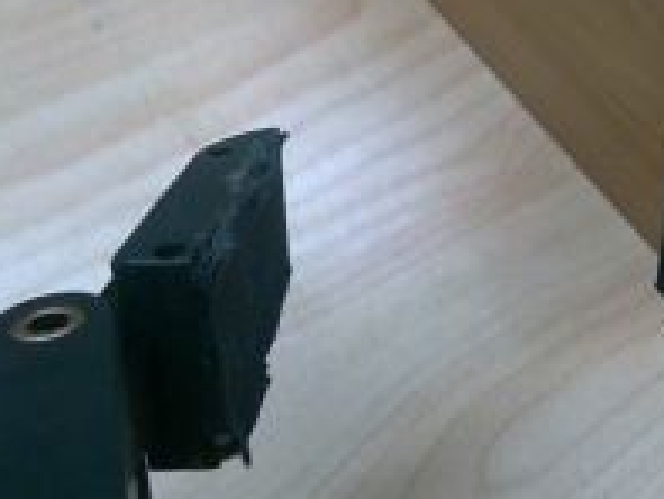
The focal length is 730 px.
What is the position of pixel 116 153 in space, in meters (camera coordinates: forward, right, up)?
(0.179, -0.050, 0.023)

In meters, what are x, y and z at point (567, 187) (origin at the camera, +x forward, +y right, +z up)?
(0.173, 0.058, 0.015)

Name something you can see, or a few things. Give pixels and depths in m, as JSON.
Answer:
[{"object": "box wall", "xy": [658, 52], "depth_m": 0.133}]

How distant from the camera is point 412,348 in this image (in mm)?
155

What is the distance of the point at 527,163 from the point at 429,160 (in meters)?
0.02

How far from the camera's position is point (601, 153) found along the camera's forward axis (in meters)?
0.16

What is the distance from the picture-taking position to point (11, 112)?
184mm

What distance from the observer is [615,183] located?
0.17 metres

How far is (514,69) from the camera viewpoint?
179 millimetres

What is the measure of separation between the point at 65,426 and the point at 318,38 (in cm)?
15.1

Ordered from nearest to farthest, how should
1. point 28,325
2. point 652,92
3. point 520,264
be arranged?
point 28,325, point 652,92, point 520,264

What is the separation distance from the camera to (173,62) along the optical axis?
19.1cm

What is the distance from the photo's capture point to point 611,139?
0.16 m

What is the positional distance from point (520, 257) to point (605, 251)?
2.1cm

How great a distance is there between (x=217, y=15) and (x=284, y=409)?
109 mm

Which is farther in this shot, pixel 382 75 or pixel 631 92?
pixel 382 75

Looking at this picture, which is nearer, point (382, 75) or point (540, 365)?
point (540, 365)

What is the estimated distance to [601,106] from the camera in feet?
0.51
